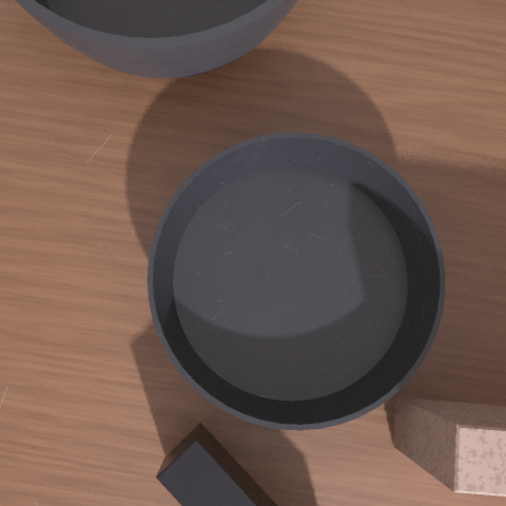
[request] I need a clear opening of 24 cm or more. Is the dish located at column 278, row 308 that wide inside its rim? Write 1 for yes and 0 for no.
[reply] 0
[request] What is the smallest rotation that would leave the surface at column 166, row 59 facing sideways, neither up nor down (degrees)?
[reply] 8 deg
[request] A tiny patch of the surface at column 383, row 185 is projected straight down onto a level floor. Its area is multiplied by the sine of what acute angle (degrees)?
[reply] 14 deg
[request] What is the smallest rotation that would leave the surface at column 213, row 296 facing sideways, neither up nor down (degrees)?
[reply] 90 deg
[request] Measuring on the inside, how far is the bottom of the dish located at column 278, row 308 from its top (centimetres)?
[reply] 2 cm
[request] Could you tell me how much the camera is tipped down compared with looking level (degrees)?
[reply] 83 deg
